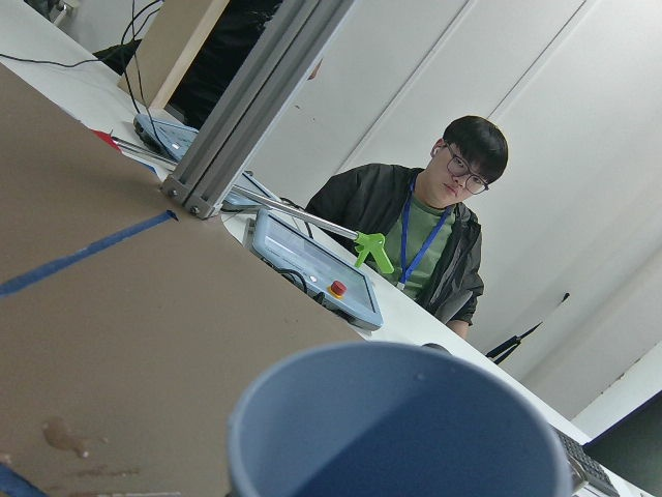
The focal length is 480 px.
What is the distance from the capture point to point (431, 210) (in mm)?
1410

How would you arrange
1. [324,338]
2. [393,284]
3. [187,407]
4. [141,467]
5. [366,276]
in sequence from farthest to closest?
[393,284], [366,276], [324,338], [187,407], [141,467]

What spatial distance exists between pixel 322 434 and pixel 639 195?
8.859 ft

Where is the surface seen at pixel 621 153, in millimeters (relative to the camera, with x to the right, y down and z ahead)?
(1411, -455, 2332)

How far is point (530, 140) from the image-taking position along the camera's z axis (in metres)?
2.361

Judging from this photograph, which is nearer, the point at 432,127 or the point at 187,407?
the point at 187,407

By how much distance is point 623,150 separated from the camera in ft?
7.634

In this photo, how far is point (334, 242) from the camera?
1229 mm

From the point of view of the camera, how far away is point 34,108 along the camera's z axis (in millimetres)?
538

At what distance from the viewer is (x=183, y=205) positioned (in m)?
0.565

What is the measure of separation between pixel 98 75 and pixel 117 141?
441 millimetres

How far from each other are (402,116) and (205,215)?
6.529ft

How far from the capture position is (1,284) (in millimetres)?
306

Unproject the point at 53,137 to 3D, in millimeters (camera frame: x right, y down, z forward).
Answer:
(-298, -117, 509)

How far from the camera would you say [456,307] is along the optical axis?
150.8 cm

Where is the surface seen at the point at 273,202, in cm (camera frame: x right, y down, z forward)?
(-12.0, -9.1, 97.7)

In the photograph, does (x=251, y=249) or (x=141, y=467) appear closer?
(x=141, y=467)

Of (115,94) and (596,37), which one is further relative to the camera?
(596,37)

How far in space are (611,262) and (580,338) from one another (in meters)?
0.386

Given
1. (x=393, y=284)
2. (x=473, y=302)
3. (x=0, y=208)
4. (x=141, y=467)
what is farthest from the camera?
(x=473, y=302)

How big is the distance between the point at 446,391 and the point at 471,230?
1341mm

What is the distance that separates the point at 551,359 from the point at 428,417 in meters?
2.381

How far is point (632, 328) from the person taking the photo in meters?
2.079
